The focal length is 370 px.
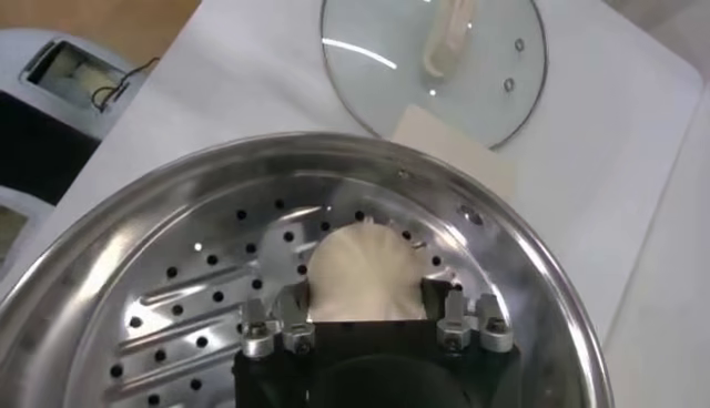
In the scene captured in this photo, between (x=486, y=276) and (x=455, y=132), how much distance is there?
217mm

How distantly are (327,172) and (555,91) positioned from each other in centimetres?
36.2

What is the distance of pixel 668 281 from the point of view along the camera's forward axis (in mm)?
454

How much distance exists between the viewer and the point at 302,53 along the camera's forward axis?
398 millimetres

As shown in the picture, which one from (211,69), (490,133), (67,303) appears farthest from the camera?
(490,133)

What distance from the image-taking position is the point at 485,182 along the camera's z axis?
423 mm

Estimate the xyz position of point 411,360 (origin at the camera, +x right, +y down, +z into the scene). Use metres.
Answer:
(0.020, 0.056, 0.135)

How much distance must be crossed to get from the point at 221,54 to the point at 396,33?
0.640ft

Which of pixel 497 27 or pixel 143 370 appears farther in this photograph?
pixel 497 27

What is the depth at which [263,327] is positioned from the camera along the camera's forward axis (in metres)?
0.151

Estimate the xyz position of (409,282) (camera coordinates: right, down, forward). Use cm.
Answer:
(3.4, 4.6, 23.5)

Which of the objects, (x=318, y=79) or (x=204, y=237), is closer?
(x=204, y=237)

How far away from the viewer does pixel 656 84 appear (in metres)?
0.491

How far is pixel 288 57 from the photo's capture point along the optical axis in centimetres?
39.5

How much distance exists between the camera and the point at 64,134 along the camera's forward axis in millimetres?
752

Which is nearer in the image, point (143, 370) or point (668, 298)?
point (143, 370)

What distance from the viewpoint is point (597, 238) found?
451 millimetres

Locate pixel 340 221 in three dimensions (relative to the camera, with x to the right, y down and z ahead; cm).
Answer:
(-1.2, 0.8, 26.0)

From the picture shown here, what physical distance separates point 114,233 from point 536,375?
0.942 ft

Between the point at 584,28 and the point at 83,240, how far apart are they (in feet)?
1.943

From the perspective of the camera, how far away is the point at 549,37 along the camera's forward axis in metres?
0.465

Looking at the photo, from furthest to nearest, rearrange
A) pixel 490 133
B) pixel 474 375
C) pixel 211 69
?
pixel 490 133 → pixel 211 69 → pixel 474 375

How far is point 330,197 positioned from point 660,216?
45.7 centimetres
